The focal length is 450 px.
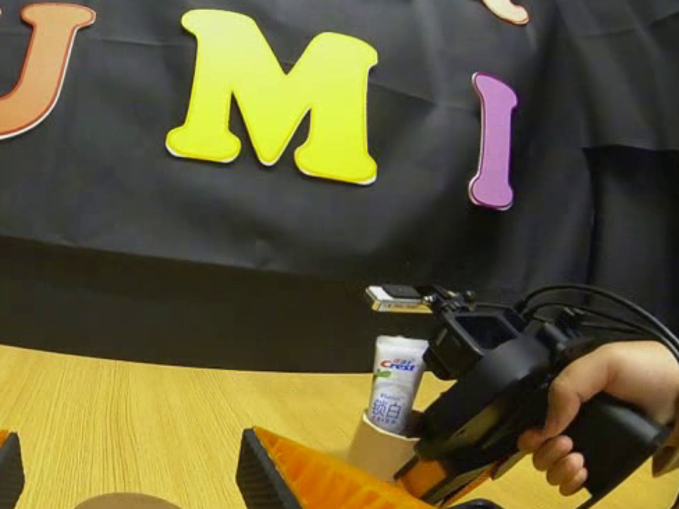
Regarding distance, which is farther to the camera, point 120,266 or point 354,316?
point 354,316

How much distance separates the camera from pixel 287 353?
2.243ft

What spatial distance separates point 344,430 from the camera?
19.54 inches

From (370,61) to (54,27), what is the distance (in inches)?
21.65

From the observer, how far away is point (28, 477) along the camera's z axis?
234 mm

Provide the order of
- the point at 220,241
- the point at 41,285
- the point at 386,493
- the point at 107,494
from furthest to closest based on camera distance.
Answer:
the point at 220,241
the point at 41,285
the point at 107,494
the point at 386,493

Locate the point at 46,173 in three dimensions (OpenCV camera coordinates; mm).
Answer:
(-376, -128, 483)

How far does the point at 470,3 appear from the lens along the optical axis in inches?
35.92

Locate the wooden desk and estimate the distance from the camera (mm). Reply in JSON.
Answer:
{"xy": [117, 401], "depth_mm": 424}

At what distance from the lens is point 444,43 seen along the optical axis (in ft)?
2.766

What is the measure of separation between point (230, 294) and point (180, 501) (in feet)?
1.260

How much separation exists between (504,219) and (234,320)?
23.17 inches

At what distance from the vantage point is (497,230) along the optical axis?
2.854 ft

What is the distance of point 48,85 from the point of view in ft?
1.582

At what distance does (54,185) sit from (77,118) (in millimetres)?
116

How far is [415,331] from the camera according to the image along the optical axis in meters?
0.795

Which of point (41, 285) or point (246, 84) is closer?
point (41, 285)

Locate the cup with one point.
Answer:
(376, 445)

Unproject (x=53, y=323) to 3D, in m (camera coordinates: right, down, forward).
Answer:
(-0.377, 0.111, 0.501)
